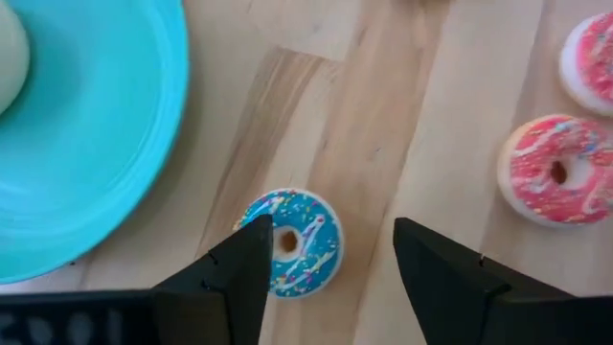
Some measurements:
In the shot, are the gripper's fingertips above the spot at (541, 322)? yes
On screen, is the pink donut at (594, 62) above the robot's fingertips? yes
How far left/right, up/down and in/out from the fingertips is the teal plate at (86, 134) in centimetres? 13.0 cm left, 2.0 cm up, 6.6 cm forward
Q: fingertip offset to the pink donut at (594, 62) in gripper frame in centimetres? 11.2 cm right, 5.6 cm up, 4.4 cm forward
